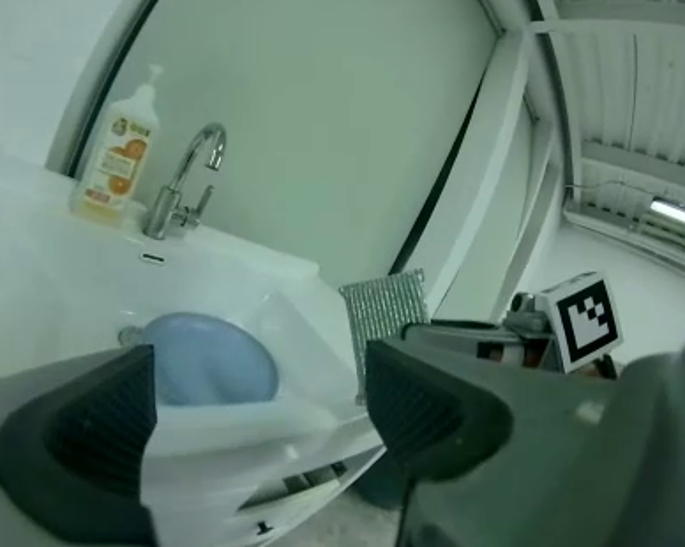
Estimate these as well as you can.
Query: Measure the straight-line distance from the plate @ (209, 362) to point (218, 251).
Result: Approximately 24.3 centimeters
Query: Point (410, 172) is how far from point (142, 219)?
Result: Approximately 107.3 centimeters
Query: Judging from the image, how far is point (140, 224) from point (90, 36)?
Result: Approximately 39.0 centimeters
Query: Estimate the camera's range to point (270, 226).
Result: Approximately 82.4 centimeters
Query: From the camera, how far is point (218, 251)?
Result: Approximately 54.5 centimeters
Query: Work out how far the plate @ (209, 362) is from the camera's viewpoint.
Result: Approximately 43.4 centimeters
